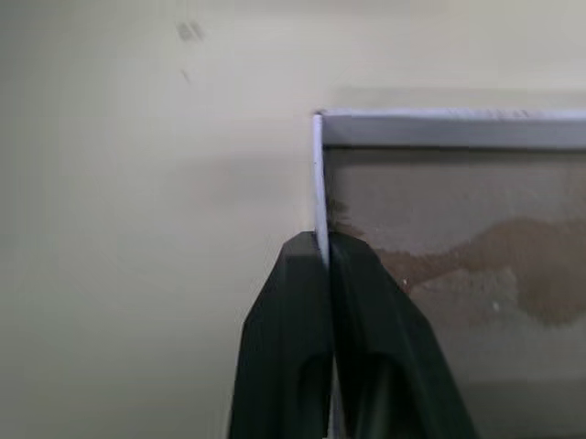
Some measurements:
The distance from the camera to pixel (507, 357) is 4.0 inches.
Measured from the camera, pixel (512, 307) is 4.1 inches away.
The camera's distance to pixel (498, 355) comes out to 4.0 inches.
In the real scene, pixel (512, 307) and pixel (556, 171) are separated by 1.8 inches, point to point.
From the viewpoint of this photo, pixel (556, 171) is 4.5 inches away.
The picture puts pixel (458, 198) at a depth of 4.3 inches.
